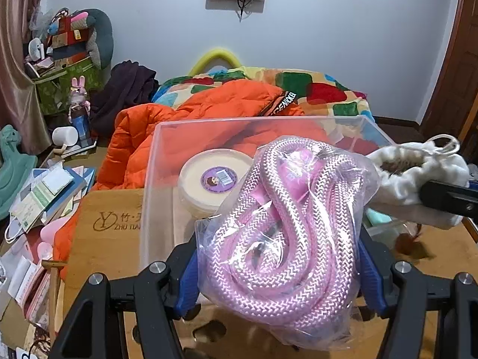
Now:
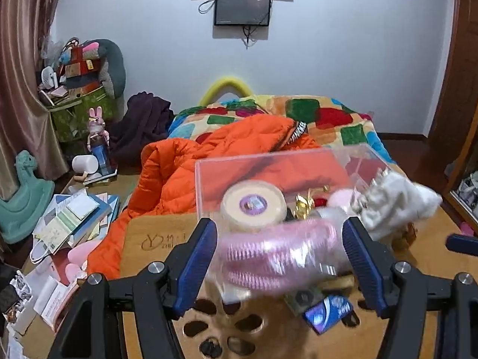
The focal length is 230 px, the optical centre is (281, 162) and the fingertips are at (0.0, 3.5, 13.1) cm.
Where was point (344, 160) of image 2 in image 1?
[335, 138]
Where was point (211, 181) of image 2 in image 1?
[176, 148]
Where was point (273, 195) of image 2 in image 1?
[247, 168]
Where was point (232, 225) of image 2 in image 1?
[188, 203]
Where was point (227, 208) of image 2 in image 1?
[184, 181]
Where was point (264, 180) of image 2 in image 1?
[239, 150]
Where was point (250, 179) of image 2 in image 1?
[222, 148]
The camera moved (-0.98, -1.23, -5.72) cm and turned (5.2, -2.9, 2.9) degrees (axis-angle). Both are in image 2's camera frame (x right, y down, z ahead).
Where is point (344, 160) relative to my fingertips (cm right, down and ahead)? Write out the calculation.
Same point in image 1: (335, 138)
Lens distortion: small
Corrected for the turn = (335, 138) rotated by (-5.2, 2.9, -2.9) degrees = (346, 156)
Disparity in y = 156 - 160 = -4 px, too small to triangulate
Depth by eye ≈ 34.7 cm
Right of the camera ≈ 9.7 cm
Down from the camera ≈ -0.2 cm
From the fingertips = (right, down, depth) - fingertips = (9.7, -0.2, 34.7) - (0.0, 3.5, 13.1) = (9.7, -3.7, 21.6) cm
Is that point where the fingertips would close? no
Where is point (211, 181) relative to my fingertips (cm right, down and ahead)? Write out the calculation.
Same point in image 1: (176, 148)
Lens distortion: too large to triangulate
Depth by eye ≈ 28.8 cm
Right of the camera ≈ -9.0 cm
Down from the camera ≈ 2.5 cm
From the fingertips = (right, down, depth) - fingertips = (-9.0, 2.5, 28.8) - (0.0, 3.5, 13.1) = (-9.0, -1.0, 15.7) cm
Is that point where the fingertips would close? no
